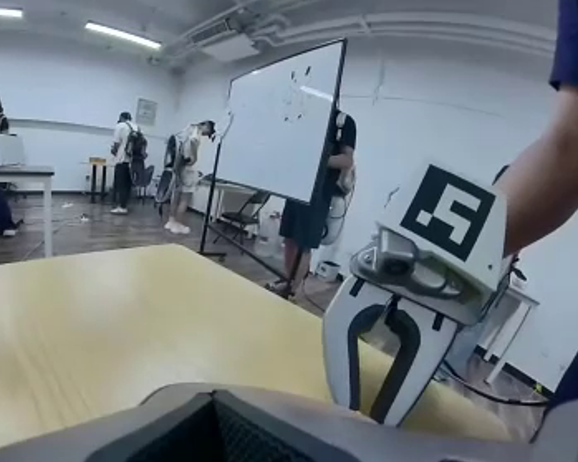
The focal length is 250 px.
Operator: Let me know whether pixel column 330, row 128 is farther from the camera than 0.69 m. (Y/N)
Robot: Y
Operator: Which is closer to the camera if you compare pixel column 169, row 90 and pixel column 178, row 207?
Robot: pixel column 178, row 207
Operator: Is pixel column 199, row 365 or is pixel column 330, row 123 the farther one from the camera?
Robot: pixel column 330, row 123
Operator: Along the viewing direction, how far away is pixel column 20, row 85?
Robot: 2.63 m
Operator: If I'm looking through this camera, how far away is pixel column 17, row 100?
Robot: 2.67 m
